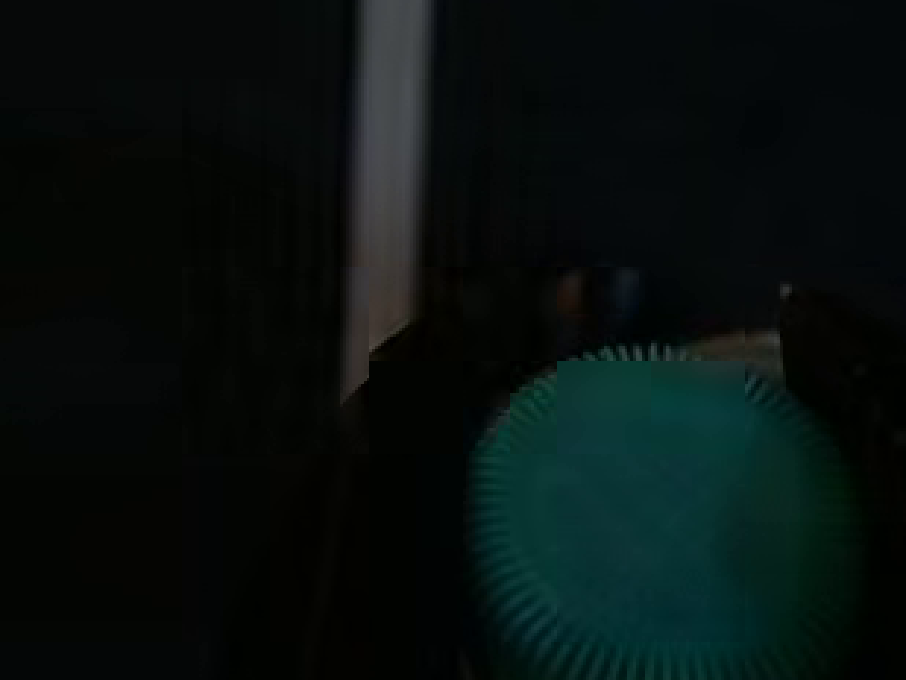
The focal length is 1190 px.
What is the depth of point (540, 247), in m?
0.607
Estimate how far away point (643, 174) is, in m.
0.615
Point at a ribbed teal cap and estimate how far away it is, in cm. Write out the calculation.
Position in the image: (664, 505)
Endpoints: (473, 574), (860, 574)
Size in the image = 860 − 473 = 387 px
Actual size ≈ 2.5 cm
Distance = focal length × actual size ÷ size in the image = 1190 × 2.5 ÷ 387 = 7.7 cm
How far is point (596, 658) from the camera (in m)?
0.073
